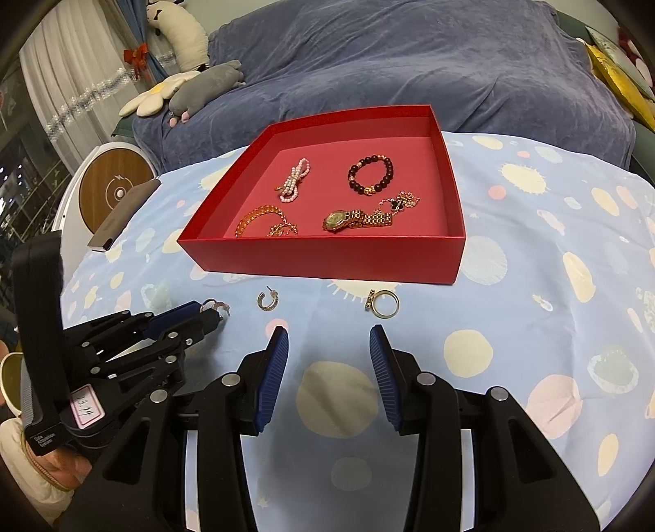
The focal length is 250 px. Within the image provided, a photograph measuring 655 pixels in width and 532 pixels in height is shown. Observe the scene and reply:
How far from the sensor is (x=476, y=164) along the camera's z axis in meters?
0.245

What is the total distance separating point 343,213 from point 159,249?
0.259 metres

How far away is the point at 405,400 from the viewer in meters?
0.072

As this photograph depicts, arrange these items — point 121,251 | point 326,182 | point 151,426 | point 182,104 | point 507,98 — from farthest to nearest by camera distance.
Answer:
1. point 182,104
2. point 507,98
3. point 121,251
4. point 326,182
5. point 151,426

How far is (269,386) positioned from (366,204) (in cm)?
20.0

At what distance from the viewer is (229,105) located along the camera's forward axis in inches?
31.50

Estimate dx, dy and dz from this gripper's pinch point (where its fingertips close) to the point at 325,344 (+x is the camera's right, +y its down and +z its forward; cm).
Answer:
(-0.3, 1.8, 3.9)

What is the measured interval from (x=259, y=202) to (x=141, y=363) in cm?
23.0

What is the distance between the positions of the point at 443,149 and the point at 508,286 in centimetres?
12.9

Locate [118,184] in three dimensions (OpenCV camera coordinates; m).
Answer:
(-0.965, -0.376, 0.819)

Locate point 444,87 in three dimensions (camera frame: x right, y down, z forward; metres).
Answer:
(0.341, -0.520, 0.543)

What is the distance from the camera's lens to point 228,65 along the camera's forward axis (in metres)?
0.931

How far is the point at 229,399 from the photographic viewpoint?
0.220ft

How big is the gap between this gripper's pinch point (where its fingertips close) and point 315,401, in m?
0.053

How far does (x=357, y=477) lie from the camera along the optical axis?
0.108 metres

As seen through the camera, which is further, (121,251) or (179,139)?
(179,139)

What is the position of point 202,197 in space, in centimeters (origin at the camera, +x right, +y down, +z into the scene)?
(-19.5, -10.6, 34.7)

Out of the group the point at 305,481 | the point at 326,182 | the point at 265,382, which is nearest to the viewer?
the point at 265,382

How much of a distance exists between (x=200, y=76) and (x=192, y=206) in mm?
1084

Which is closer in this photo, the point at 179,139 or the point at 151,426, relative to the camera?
the point at 151,426

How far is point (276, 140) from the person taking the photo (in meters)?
0.354

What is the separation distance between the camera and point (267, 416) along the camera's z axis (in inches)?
2.81

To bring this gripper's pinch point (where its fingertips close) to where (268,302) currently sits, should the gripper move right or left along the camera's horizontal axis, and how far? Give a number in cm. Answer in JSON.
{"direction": "left", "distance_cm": 5.0}

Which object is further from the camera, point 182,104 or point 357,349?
point 182,104

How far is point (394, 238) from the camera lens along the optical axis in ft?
0.473

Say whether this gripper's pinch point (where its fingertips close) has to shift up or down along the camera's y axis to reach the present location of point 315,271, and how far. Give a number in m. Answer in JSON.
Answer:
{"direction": "up", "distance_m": 0.032}

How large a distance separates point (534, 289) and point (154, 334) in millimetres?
293
